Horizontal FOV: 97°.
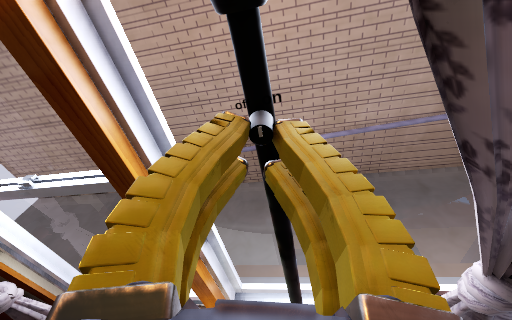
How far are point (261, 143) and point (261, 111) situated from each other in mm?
21

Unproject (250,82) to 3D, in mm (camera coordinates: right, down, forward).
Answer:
(-3, -46, 136)

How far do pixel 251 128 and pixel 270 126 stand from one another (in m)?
0.01

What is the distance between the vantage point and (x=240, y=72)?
136mm

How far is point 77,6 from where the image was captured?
0.42 metres

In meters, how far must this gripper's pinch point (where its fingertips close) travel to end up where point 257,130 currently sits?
0.02

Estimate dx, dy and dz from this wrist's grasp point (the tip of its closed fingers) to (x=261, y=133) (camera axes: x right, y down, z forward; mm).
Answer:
(2, -8, -18)

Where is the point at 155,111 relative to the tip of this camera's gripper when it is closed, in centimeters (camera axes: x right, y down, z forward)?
(-24.7, -11.2, 41.3)

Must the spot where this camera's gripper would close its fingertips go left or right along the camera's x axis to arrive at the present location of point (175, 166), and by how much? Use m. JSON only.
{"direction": "left", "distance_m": 0.033}

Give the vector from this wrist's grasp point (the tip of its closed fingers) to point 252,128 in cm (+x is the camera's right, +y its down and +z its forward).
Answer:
(-0.4, -1.1, -1.7)

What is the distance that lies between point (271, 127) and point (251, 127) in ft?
0.04

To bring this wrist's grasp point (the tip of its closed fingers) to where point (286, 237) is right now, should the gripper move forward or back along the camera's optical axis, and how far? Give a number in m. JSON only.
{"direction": "forward", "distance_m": 0.082}

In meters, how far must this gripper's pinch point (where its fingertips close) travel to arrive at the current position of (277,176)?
0.02

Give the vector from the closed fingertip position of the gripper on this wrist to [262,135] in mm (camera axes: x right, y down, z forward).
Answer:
(2, -7, -17)

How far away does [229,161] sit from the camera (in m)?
0.11

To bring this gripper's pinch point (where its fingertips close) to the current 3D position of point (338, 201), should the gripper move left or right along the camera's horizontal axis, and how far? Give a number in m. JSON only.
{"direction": "right", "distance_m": 0.030}

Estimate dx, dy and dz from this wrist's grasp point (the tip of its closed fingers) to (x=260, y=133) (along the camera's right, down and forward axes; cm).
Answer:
(0.1, -0.8, -1.8)

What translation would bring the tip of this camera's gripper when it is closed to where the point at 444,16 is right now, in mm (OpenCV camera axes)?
(193, -142, 90)

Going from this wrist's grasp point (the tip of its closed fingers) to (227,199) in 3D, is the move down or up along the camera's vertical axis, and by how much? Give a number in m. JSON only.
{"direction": "down", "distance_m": 0.030}

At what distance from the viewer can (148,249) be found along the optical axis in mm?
63
